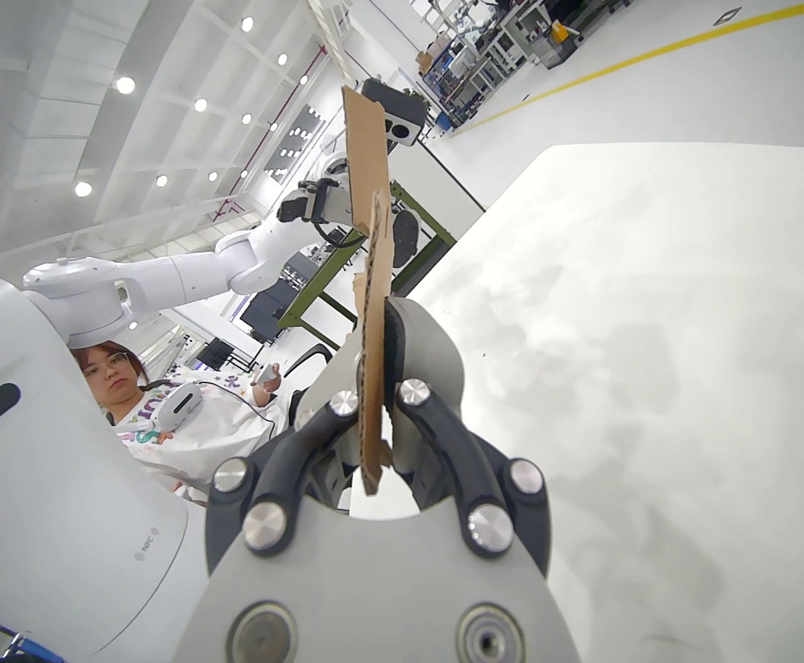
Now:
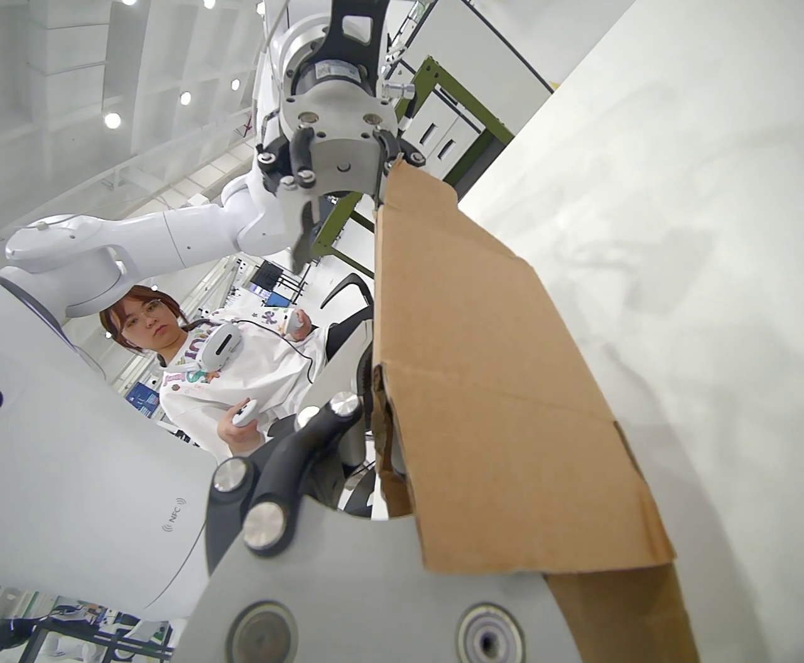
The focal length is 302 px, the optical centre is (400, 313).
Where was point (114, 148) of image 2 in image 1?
[77, 215]
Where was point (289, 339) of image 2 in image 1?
[251, 403]
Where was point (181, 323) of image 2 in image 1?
[139, 381]
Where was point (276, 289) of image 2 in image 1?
[223, 367]
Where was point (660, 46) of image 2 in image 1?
[547, 188]
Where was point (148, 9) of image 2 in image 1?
[141, 101]
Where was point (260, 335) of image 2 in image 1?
[222, 398]
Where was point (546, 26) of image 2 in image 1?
[481, 164]
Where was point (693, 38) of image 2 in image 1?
[565, 184]
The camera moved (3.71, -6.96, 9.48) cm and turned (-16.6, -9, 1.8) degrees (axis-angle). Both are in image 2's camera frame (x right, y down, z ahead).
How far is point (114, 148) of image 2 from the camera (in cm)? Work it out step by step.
In image 1: (77, 215)
Lens distortion: too large to triangulate
Depth by eye ≈ 397.5 cm
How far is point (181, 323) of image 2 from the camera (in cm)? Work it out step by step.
In image 1: (139, 381)
Lens distortion: too large to triangulate
Depth by eye ≈ 89.0 cm
